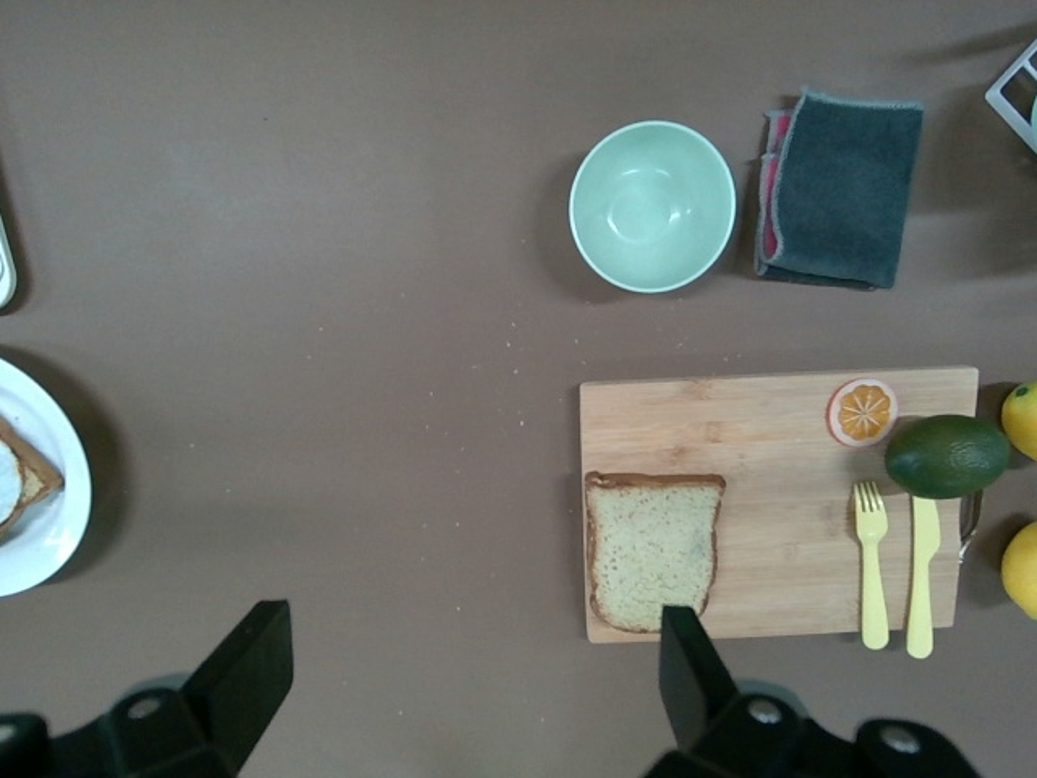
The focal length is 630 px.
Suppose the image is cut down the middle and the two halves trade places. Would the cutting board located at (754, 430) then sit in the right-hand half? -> No.
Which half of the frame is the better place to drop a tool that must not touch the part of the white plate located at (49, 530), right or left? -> Right.
